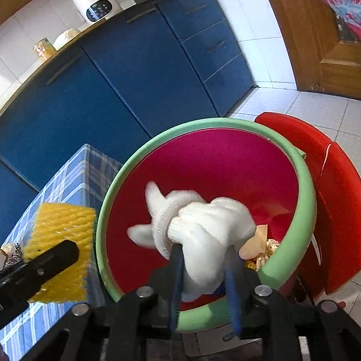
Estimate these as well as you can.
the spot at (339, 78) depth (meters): 0.76
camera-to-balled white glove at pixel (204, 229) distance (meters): 0.12
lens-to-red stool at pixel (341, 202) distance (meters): 0.19
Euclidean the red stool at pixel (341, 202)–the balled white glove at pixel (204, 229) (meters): 0.17
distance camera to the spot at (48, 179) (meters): 0.68
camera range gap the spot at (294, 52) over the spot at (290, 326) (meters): 0.79
